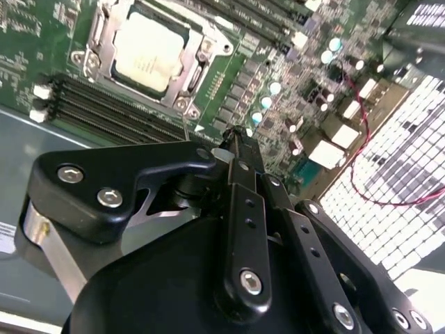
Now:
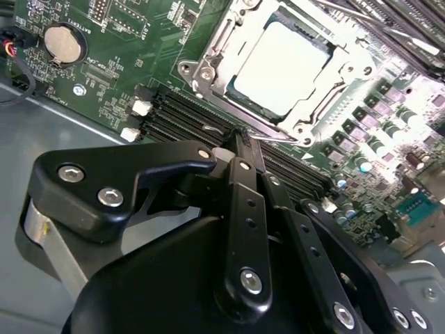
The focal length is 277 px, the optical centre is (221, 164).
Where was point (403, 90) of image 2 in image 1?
[263, 62]
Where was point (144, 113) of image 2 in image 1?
[45, 97]
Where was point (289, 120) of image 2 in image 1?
[169, 95]
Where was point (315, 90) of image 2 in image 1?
[183, 67]
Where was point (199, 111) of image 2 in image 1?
[97, 94]
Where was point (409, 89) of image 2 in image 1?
[268, 61]
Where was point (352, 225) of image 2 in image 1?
hidden
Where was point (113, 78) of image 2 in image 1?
[22, 71]
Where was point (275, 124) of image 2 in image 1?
[159, 100]
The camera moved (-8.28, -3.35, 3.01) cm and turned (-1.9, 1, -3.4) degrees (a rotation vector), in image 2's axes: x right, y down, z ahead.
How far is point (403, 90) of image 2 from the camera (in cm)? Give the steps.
In image 1: (263, 62)
Lens distortion: small
Corrected for the turn = (263, 62) rotated by (1.9, -1, 3.4) degrees = (265, 54)
Disparity in x = 265 - 403 = -138 px
Pixels from centre = 265 - 221 = 44 px
Depth = (focal length · move right - pixels from centre · move ahead) / disparity = (277 · (-8.28) - 44 · 3.01) / (-138) = (-2293.56 - 132.44) / (-138) = -2426 / (-138) = 17.6 cm
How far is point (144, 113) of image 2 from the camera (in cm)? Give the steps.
In image 1: (45, 97)
Lens distortion: small
Corrected for the turn = (45, 97) rotated by (1.9, -1, 3.4) degrees = (41, 76)
Disparity in x = 41 - 144 = -103 px
Pixels from centre = 41 - 221 = -180 px
Depth = (focal length · move right - pixels from centre · move ahead) / disparity = (277 · (-8.28) - (-180) · 3.01) / (-103) = (-2293.56 - (-541.8)) / (-103) = -1751.76 / (-103) = 17.0 cm
